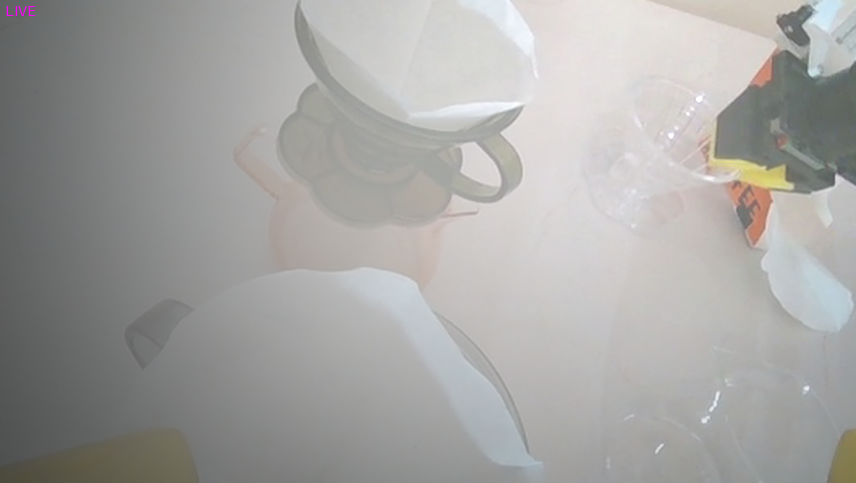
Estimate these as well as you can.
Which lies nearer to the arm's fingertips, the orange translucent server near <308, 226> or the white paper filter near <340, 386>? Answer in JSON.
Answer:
{"value": "white paper filter"}
